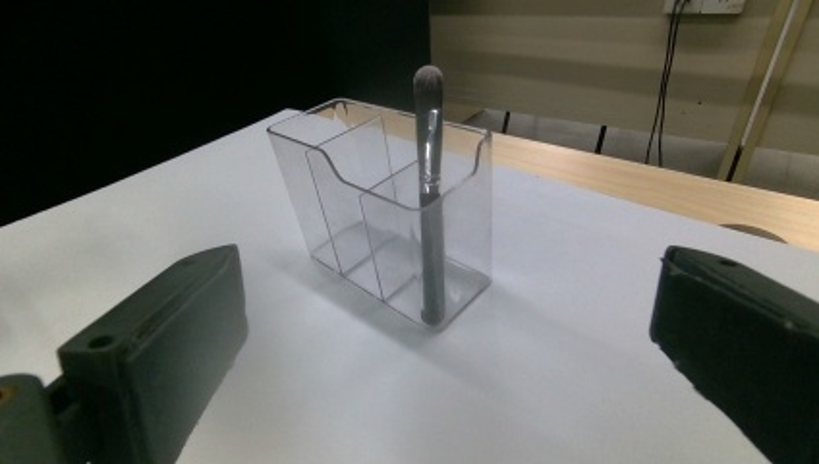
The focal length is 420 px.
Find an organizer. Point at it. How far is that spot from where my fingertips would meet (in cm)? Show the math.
Where the fingertips would meet: at (441, 255), depth ~ 11.2 cm
Organizer: at (344, 149), depth ~ 25.3 cm
Ahead = object depth - fingertip depth = 25.3 - 11.2 = 14.1 cm
Right of the fingertips ~ -4.7 cm
Down from the fingertips ~ -5.5 cm
Distance = sqrt(ahead**2 + right**2 + down**2) = sqrt(14.1**2 + (-4.7)**2 + (-5.5)**2) = 15.8 cm
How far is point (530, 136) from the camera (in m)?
2.00
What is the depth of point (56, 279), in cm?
33.0
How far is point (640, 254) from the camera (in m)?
0.27
